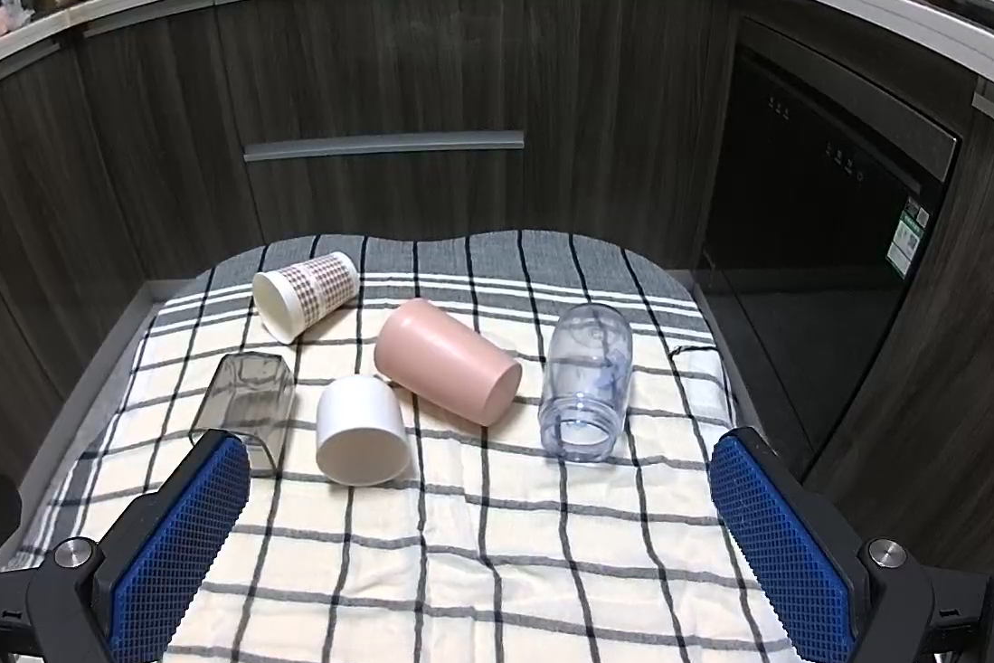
- With the photo rotated by two full turns, is the dishwasher to the left or right of the patterned paper cup seen at column 305, row 291?
- right
- If this photo were printed and then turned round through a full circle, which side would the dishwasher be on, right or left?
- right
- Does `assert z(the smoky square cup seen at column 248, row 402) <= z(the dishwasher)` pass, with z the distance along the camera's optical axis?
- yes
- If the photo were a map with north at the top, would the pink cup seen at column 449, row 361 be north of the dishwasher?
- no
- If they were exactly equal in size, which would fill more of the frame: the pink cup seen at column 449, row 361 or the dishwasher?
- the pink cup
